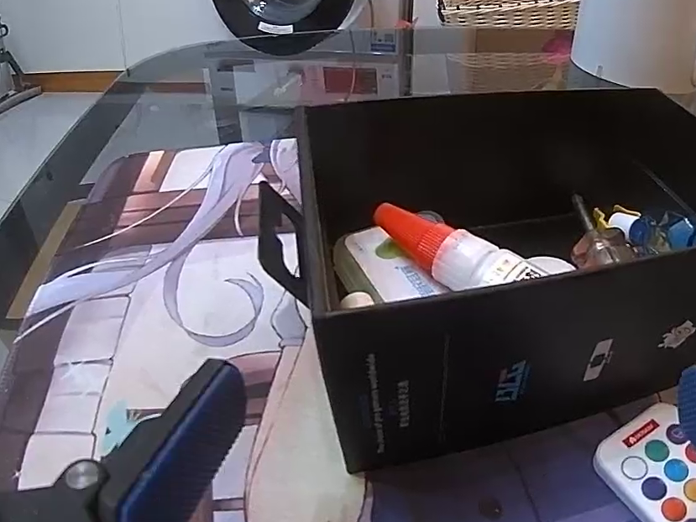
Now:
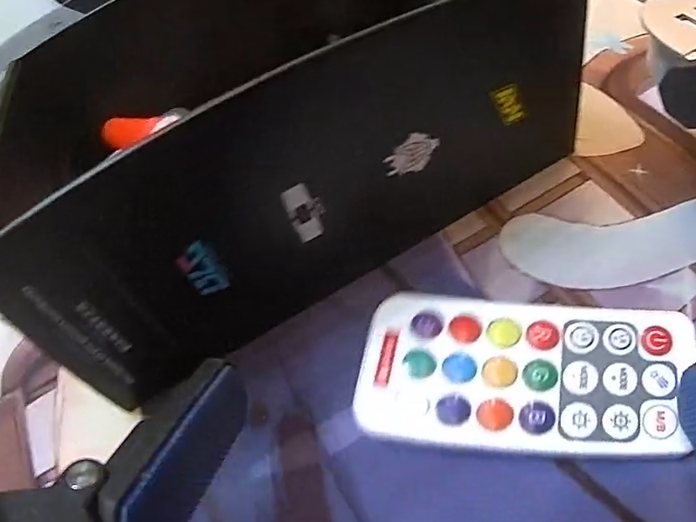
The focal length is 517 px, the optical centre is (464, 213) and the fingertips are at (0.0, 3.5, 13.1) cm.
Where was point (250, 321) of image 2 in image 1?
[501, 429]
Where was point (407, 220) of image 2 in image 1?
[631, 381]
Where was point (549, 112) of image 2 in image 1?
out of view
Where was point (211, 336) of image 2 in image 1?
[469, 433]
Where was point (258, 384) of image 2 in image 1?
[496, 482]
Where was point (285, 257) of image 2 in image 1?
[556, 387]
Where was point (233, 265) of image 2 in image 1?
[528, 385]
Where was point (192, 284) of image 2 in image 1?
[495, 391]
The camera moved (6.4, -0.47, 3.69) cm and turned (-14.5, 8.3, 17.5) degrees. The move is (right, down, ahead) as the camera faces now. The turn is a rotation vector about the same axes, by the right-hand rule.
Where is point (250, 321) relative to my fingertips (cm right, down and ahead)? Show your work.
In image 1: (501, 429)
Lens distortion: too large to triangulate
Depth by eye: about 13.5 cm
Right of the camera: about -6.1 cm
Down from the camera: about 3.1 cm
From the fingertips = (right, down, depth) - fingertips = (-6.1, 3.1, 13.5) - (0.0, 3.5, 13.1) = (-6.1, -0.4, 0.4) cm
Between the fingers? no
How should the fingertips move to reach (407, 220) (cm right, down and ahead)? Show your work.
In image 1: (631, 381)
Lens distortion: too large to triangulate
Depth by eye: about 15.0 cm
Right of the camera = (x - centre x) * depth / focal length = (407 - 464) * 15.0 / 517 = -1.7 cm
Down from the camera = (y - centre y) * depth / focal length = (220 - 213) * 15.0 / 517 = 0.2 cm
From the fingertips = (right, down, depth) - fingertips = (-1.7, 0.2, 15.0) - (0.0, 3.5, 13.1) = (-1.7, -3.3, 1.9) cm
Between the fingers? no
